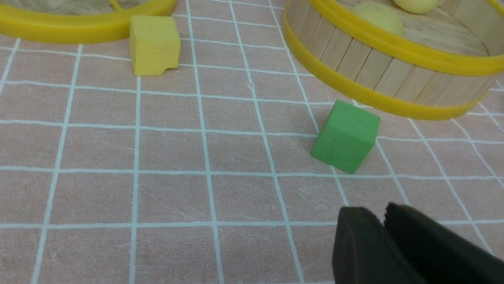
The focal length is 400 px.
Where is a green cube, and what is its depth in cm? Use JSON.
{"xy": [345, 143], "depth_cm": 30.3}
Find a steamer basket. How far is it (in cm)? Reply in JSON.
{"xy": [420, 75], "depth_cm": 35.3}
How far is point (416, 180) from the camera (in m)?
0.341
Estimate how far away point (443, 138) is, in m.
0.382
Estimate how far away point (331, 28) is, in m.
0.368
